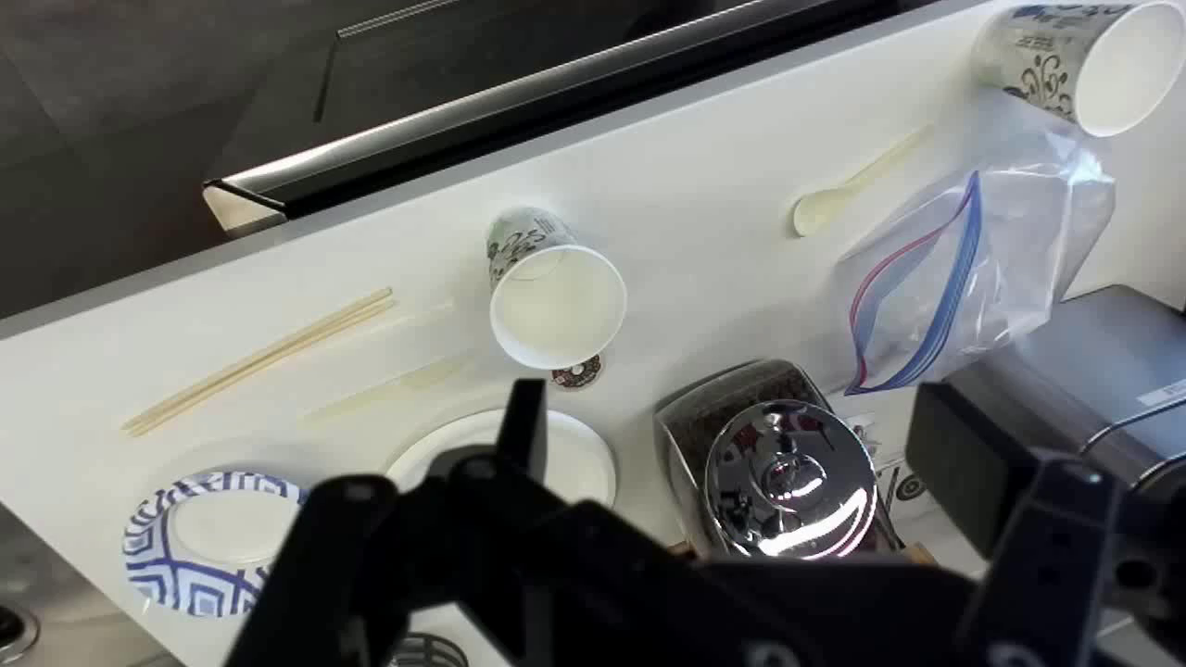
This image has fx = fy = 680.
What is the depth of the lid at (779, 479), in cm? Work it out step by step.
True span ≈ 13.3 cm
Edge pixels: (705, 479), (875, 479)
Span in pixels = 875 - 705 = 170 px
Depth = focal length × true span / span in pixels = 680 × 13.3 / 170 = 53.2 cm
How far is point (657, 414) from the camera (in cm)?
62.2
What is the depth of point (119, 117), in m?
1.067
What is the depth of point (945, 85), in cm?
54.9
